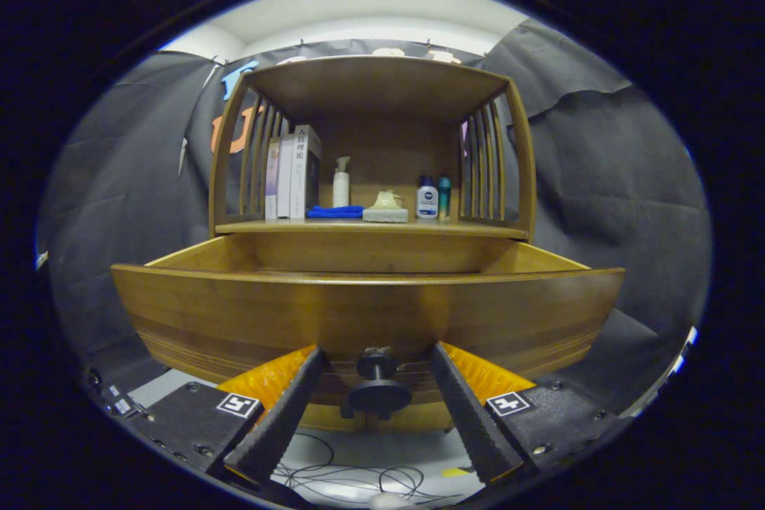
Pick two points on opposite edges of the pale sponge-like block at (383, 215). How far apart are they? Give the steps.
Physical span ≈ 7.0 cm
Edge pixels: (363, 215), (407, 215)
Span in pixels = 407 - 363 = 44 px
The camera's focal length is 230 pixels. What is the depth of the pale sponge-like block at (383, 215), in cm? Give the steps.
Distance from the camera = focal length * physical span / span in pixels = 230 * 7.0 / 44 = 36.6 cm
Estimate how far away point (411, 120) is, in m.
0.579
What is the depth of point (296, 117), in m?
0.541
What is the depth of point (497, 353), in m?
0.150
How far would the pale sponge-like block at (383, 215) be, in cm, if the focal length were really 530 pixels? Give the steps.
Distance from the camera = focal length * physical span / span in pixels = 530 * 7.0 / 44 = 84.3 cm
